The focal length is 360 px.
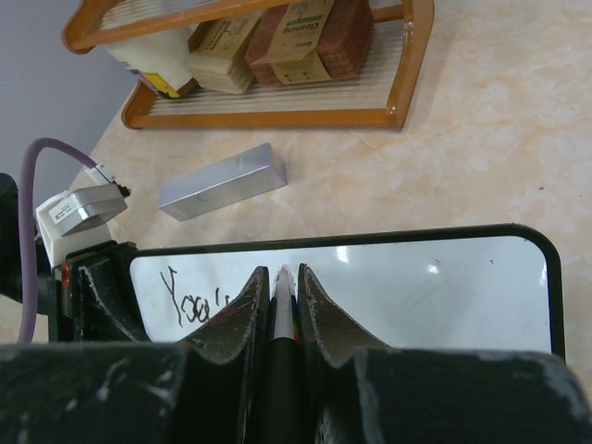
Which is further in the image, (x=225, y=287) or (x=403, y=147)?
(x=403, y=147)

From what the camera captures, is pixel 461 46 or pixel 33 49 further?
pixel 33 49

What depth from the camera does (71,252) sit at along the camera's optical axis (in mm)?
294

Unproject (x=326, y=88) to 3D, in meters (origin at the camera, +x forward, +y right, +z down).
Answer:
(0.475, 0.041, -0.180)

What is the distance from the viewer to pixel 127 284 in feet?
1.001

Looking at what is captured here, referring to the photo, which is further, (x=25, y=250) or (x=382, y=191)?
(x=382, y=191)

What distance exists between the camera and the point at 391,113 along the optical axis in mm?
382

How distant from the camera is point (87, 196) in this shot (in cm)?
27.0

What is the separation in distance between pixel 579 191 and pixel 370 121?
20.6 cm

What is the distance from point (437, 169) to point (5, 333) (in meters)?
0.690

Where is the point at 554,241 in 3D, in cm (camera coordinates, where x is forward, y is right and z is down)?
(29.6, 21.4, 1.4)

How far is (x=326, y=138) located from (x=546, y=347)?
1.092ft

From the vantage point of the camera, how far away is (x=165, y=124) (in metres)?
0.590

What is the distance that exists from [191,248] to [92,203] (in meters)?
0.084

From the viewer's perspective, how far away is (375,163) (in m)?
0.405

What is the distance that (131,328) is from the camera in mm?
302

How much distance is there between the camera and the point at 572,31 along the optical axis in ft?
1.206
